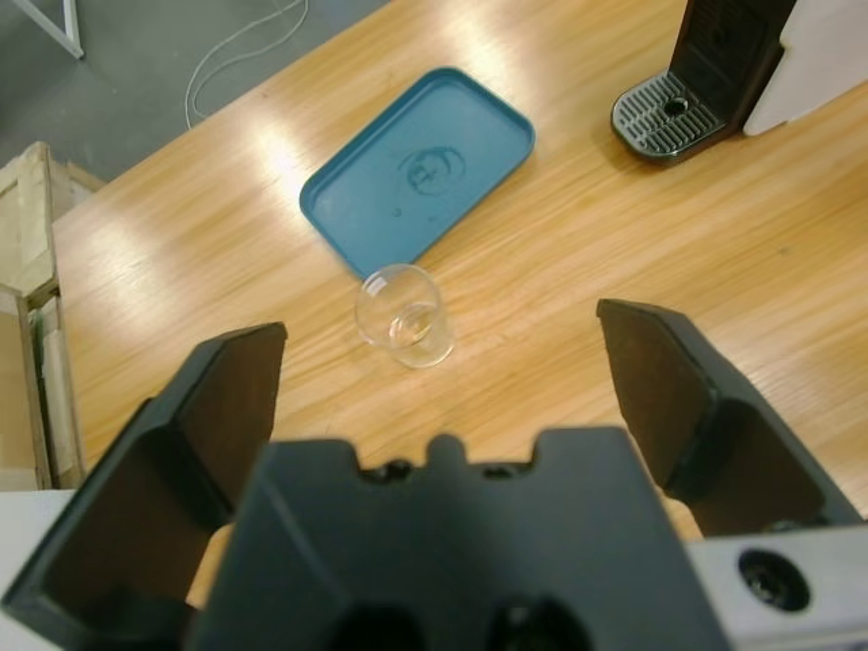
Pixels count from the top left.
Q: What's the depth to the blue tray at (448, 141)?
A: 44.0 cm
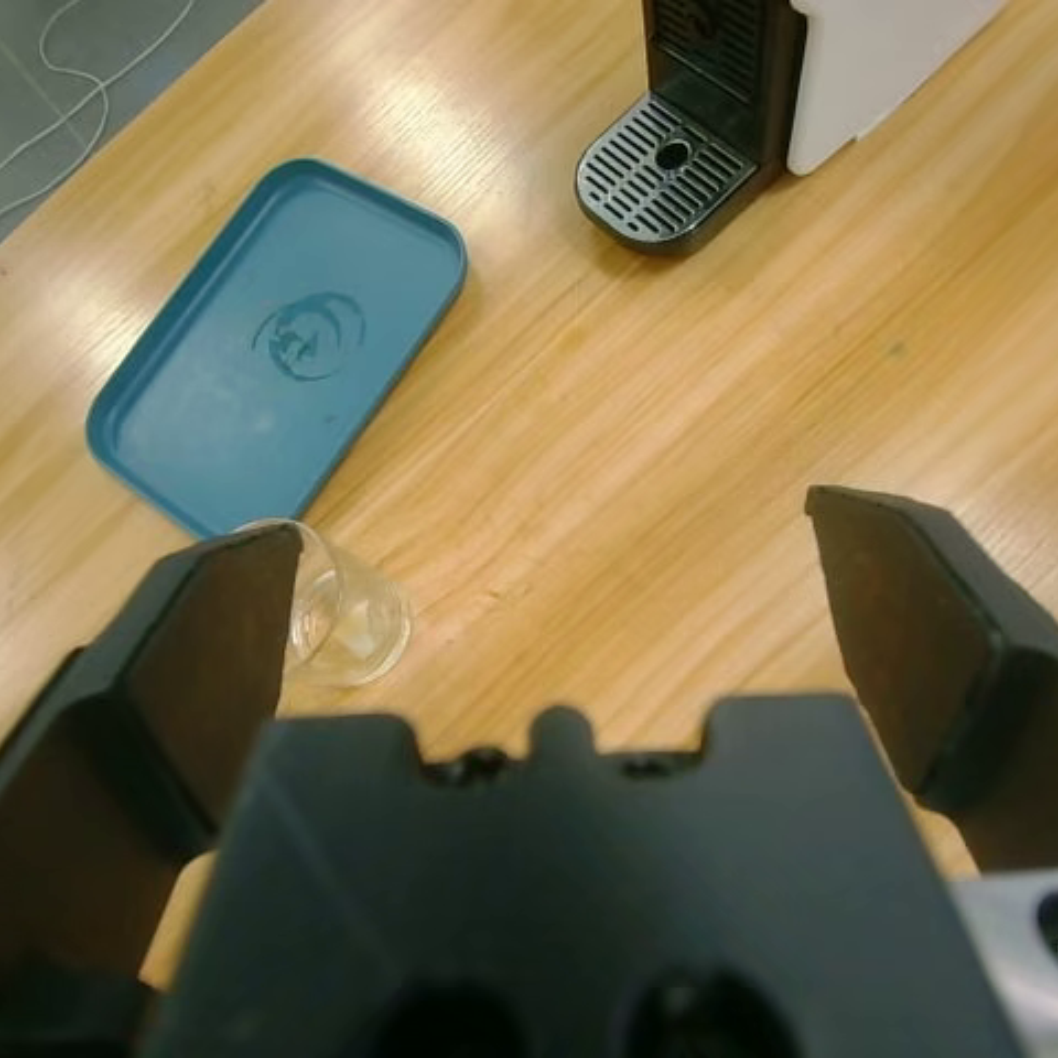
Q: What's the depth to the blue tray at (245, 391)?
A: 40.6 cm
